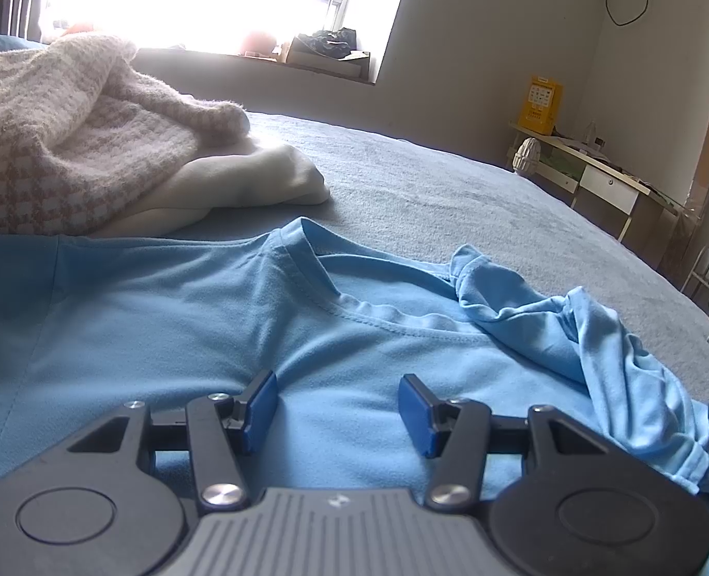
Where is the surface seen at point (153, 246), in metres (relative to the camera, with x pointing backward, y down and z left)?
(-0.181, -0.022, 0.104)

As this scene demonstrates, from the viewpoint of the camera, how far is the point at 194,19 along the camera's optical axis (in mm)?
1590

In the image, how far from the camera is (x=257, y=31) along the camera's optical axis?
1.52m

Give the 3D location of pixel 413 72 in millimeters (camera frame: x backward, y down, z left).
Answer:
(-1445, -909, -260)

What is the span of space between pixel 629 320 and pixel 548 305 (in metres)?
0.21

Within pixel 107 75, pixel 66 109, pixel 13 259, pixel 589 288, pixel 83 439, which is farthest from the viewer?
pixel 589 288

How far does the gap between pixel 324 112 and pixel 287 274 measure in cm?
143.6

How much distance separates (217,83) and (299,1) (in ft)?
3.22

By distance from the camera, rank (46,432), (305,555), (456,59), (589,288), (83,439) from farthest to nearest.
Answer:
(456,59)
(589,288)
(46,432)
(83,439)
(305,555)

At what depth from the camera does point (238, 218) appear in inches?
10.58

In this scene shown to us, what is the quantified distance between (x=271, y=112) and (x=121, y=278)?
55.78 inches

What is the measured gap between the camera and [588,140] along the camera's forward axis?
1614mm

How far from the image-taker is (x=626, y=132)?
1489 mm

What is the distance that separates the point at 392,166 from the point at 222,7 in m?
1.85

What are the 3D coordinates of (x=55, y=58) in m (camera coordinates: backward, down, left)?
(-0.186, -0.176, 0.223)

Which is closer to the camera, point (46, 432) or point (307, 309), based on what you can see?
point (46, 432)

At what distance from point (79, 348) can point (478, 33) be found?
185.3 centimetres

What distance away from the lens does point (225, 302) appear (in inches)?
6.95

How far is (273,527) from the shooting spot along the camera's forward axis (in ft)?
0.17

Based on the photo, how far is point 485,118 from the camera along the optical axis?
1.62 m

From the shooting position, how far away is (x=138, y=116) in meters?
0.26

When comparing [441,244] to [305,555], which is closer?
[305,555]
